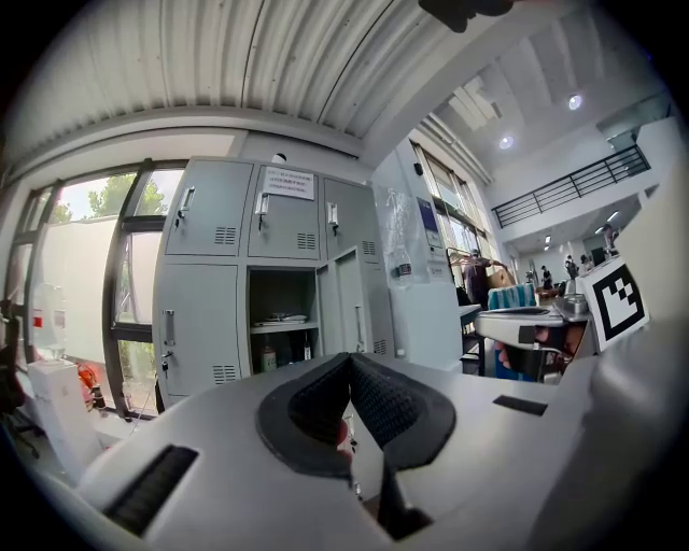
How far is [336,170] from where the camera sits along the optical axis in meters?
1.35

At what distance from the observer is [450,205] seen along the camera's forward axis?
3.04 metres

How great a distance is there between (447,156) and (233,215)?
5.77m

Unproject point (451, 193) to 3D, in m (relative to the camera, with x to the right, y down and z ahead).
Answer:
(2.780, -2.154, 3.558)

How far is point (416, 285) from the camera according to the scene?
729 millimetres

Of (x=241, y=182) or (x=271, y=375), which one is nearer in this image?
(x=271, y=375)

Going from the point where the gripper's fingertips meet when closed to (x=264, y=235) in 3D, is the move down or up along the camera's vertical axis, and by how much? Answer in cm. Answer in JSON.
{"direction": "up", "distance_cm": 19.3}

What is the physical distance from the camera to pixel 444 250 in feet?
6.22

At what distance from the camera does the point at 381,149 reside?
1365 millimetres

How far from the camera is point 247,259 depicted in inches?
19.00

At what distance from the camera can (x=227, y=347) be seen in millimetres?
402

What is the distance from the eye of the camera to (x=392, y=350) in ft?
2.18

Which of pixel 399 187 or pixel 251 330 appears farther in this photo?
pixel 399 187

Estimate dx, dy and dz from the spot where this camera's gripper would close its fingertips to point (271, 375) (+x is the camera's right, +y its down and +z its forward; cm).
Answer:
(-4.7, -0.1, -3.7)

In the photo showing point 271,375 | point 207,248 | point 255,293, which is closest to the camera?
point 271,375

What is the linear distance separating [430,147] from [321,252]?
16.352 feet

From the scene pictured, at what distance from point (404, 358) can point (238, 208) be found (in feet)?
2.98

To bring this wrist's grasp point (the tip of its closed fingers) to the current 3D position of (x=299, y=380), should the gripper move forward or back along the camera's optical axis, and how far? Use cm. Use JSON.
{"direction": "back", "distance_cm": 4.0}

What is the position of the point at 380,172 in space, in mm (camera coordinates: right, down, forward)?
(401, -1178, 1665)

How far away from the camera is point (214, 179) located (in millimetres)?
462

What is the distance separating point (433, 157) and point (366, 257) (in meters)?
5.02

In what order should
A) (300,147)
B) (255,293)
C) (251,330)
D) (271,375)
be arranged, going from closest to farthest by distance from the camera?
(271,375) < (251,330) < (255,293) < (300,147)

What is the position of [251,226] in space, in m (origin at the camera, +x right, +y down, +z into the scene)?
(-0.328, -0.169, 0.508)

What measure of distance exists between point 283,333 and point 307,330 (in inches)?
4.80

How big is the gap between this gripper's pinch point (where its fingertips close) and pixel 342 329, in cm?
35.1

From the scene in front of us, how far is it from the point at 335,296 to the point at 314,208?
393 millimetres
